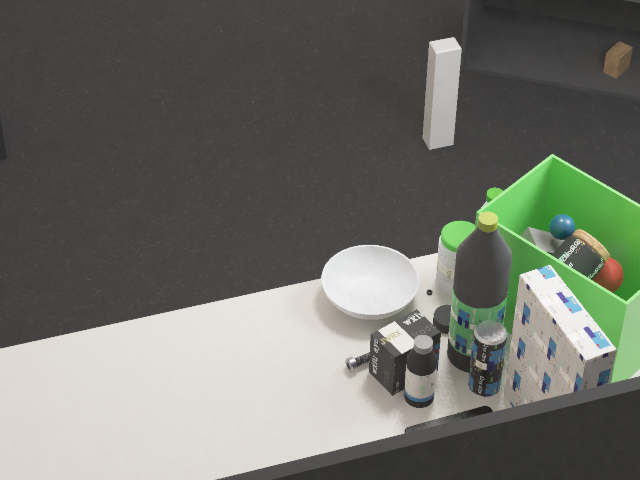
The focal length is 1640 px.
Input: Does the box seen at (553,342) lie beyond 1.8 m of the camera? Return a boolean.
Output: true
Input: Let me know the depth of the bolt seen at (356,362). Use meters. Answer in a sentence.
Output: The camera depth at the bolt seen at (356,362) is 2.70 m.
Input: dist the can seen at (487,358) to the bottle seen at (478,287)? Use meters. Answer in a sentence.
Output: As the crow flies, the can seen at (487,358) to the bottle seen at (478,287) is 0.12 m.
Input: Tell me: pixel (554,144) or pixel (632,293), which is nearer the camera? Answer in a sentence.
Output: Measured from the camera, the closer of pixel (554,144) and pixel (632,293) is pixel (632,293).
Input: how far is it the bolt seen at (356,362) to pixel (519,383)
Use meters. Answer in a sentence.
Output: Between the bolt seen at (356,362) and pixel (519,383), the distance is 0.28 m.
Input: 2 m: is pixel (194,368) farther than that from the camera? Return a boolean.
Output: true
